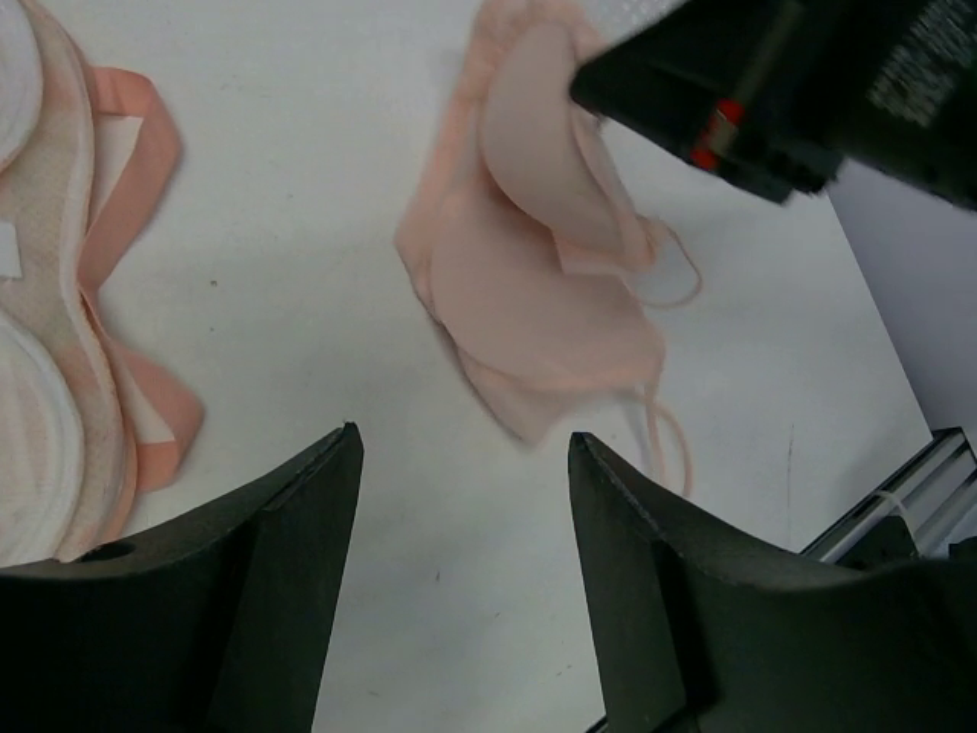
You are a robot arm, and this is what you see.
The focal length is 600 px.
Determine if the laundry bag at (x=45, y=384) is positioned left of the end effector. Return a boolean. -> True
With 0.03m more along my pointing direction, would I still be short of the laundry bag at (x=45, y=384)? Return a boolean. -> True
